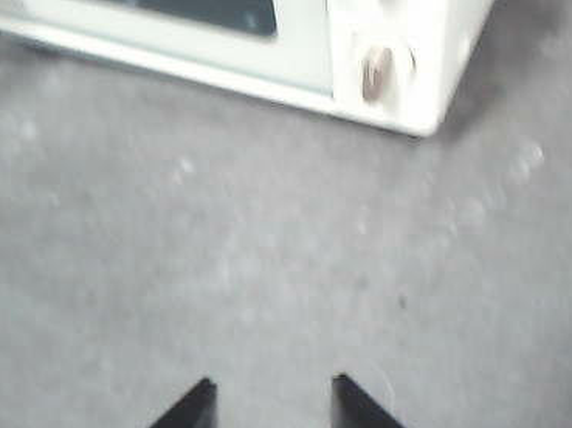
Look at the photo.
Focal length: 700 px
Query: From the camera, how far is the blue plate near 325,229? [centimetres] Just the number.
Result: no blue plate in view
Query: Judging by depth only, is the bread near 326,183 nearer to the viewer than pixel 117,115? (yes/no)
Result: bread not found
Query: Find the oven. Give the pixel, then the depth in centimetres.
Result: 299,16, 39.2cm
